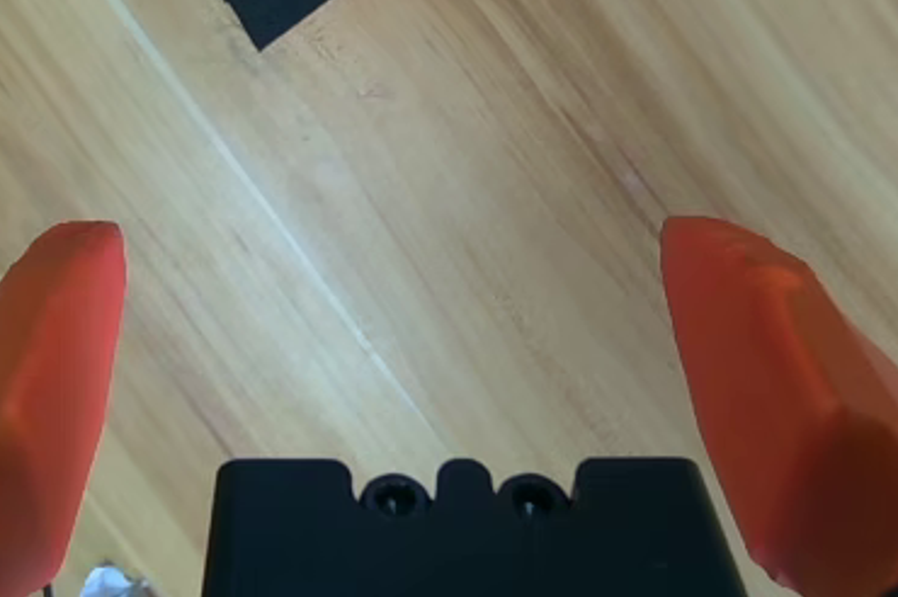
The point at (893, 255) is 0.0 centimetres above the table.
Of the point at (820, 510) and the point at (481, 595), the point at (820, 510) is lower.
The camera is 31.2 centimetres above the table.
